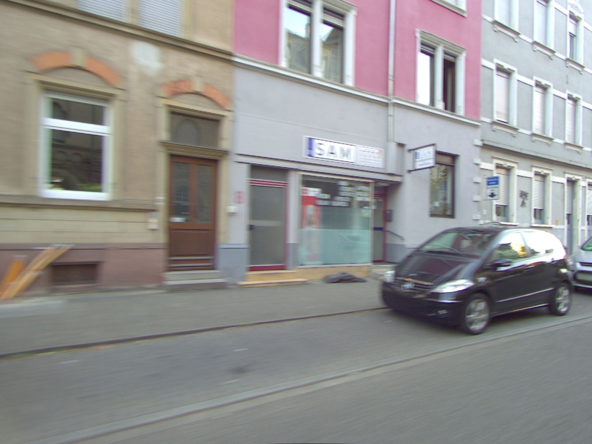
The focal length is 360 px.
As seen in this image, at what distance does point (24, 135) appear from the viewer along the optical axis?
6605 millimetres

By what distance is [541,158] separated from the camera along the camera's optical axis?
14.8 metres

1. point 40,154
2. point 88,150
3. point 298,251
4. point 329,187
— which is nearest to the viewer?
point 40,154

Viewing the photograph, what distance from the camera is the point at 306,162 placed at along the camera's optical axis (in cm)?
942

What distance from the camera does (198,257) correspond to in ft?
27.1

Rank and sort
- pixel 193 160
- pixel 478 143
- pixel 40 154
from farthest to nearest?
pixel 478 143 > pixel 193 160 > pixel 40 154

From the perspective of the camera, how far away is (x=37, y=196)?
6691 mm

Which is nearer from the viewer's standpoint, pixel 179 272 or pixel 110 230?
pixel 110 230

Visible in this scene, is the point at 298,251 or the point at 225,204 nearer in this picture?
the point at 225,204

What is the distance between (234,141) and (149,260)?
3115mm

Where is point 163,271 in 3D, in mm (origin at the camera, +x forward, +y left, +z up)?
(7727, 2754, -985)

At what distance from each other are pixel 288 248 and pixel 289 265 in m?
0.43

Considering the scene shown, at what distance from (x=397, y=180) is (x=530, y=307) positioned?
16.9 ft

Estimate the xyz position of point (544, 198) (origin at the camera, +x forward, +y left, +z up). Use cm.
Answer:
(1504, -1057, 94)

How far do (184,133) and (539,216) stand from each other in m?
14.5

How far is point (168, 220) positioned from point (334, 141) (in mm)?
4632

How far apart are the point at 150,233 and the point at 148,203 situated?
1.95 feet

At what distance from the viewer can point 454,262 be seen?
5.53m

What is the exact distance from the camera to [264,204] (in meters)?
9.12

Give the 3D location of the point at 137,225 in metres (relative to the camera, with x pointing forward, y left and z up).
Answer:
(7.50, 3.19, -0.07)

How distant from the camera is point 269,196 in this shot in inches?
364

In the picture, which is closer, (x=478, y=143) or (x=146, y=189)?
(x=146, y=189)

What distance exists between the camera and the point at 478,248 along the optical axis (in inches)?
274
